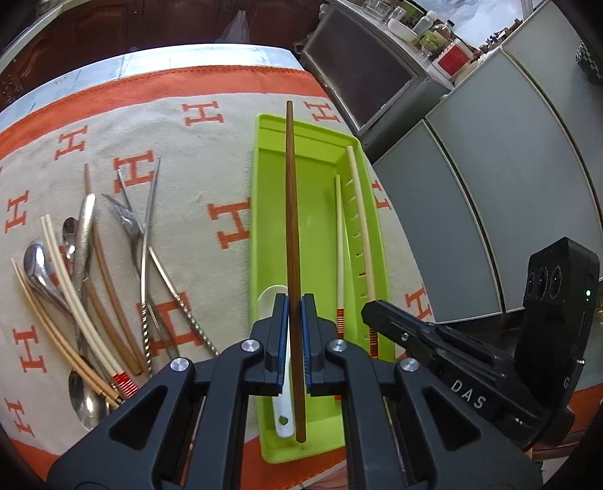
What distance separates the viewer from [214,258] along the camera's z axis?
0.188 m

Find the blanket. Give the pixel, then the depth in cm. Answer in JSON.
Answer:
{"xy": [181, 210], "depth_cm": 19.0}

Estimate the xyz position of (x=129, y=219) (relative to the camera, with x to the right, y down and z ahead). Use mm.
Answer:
(-148, -15, 168)

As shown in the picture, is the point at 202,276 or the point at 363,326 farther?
the point at 363,326

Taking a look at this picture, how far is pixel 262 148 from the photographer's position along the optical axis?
239 mm

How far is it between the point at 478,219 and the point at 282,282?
519mm

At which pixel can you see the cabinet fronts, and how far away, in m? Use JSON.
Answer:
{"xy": [490, 196], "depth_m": 0.394}

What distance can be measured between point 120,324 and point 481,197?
66.6cm

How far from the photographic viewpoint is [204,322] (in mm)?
167

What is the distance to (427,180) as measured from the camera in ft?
1.780

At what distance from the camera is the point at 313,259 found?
219 millimetres

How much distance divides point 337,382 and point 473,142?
1.949 feet

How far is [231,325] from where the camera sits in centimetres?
17.5

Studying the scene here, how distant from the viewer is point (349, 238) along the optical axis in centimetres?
23.8

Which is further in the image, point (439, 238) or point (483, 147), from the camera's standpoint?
point (439, 238)

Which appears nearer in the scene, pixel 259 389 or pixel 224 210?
pixel 259 389

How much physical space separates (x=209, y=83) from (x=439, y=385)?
14.57 inches

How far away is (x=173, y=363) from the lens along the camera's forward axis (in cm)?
6.3

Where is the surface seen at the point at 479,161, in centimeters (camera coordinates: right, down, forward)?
(43.5, -17.7, 39.9)
